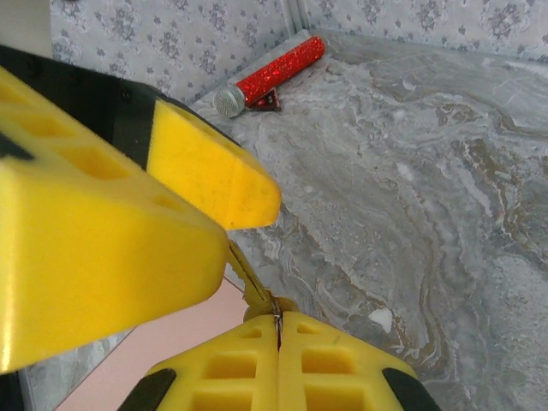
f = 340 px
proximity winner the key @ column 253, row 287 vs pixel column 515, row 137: key @ column 253, row 287
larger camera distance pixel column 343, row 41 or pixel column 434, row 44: pixel column 343, row 41
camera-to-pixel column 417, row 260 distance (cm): 31.2
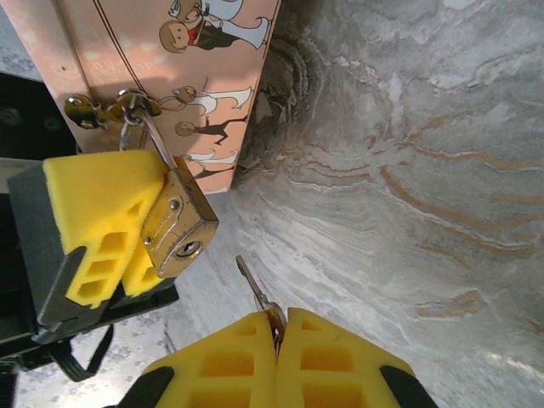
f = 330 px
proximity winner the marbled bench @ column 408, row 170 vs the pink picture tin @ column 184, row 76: marbled bench
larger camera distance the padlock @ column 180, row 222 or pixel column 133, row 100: pixel column 133, row 100
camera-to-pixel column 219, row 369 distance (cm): 7.1
